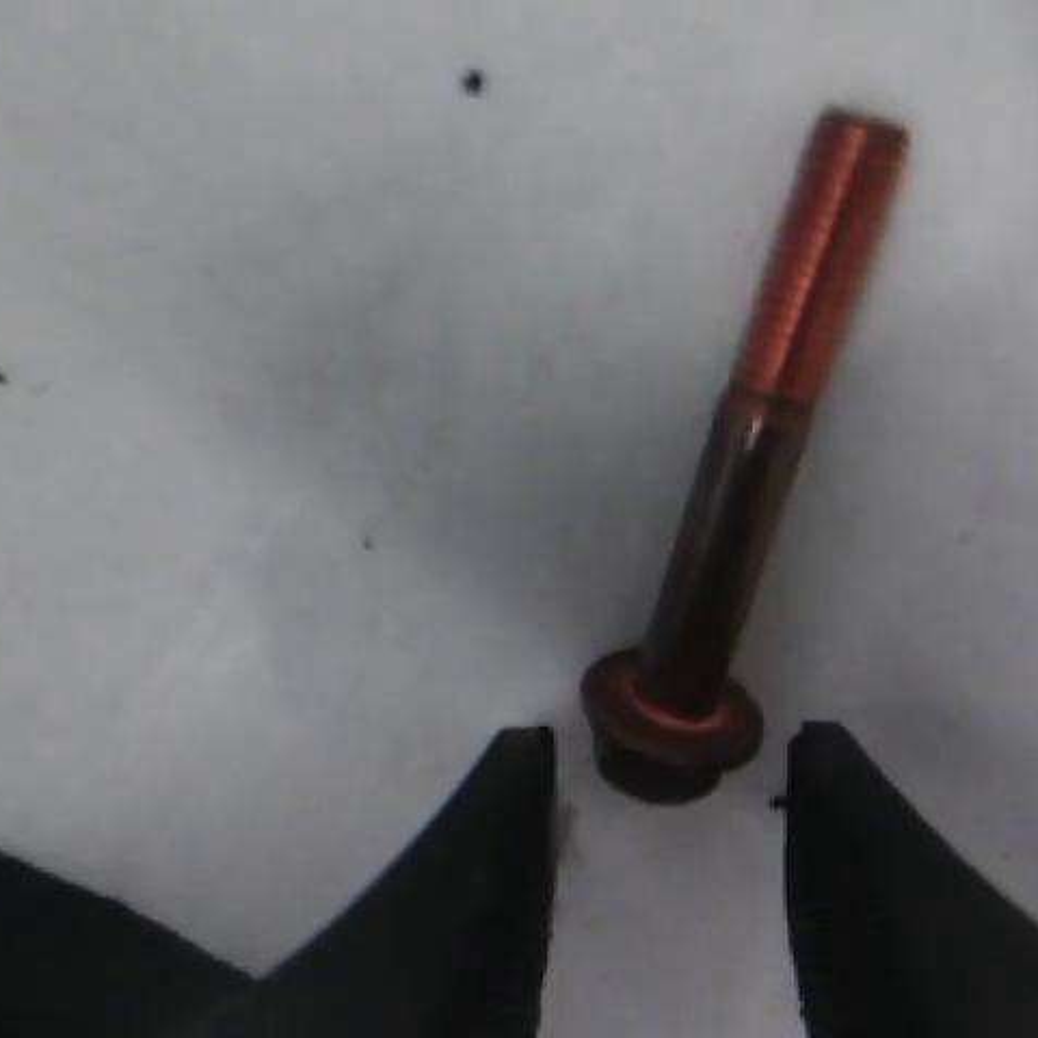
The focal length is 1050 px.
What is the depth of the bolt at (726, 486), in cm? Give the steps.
Physical span ≈ 7.6 cm
Opposite edges: (649, 801), (817, 120)
Span in the image = sqrt((817 - 649)^2 + (801 - 120)^2) = 701 px
Depth = focal length * physical span / span in the image = 1050 * 7.6 / 701 = 11.4 cm
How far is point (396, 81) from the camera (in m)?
0.10
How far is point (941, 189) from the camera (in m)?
0.10
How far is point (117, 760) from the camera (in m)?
0.13
